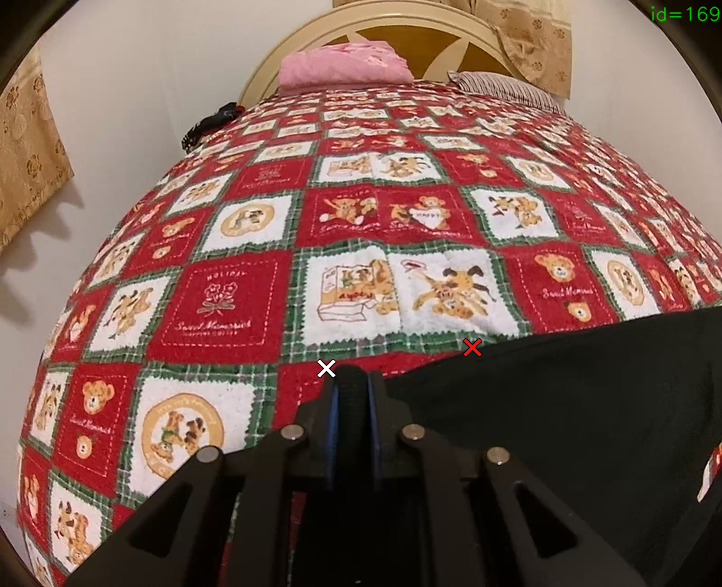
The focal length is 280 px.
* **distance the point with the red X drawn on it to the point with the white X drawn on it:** 7.8 cm
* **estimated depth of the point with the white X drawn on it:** 13.7 cm
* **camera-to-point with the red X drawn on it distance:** 13.7 cm
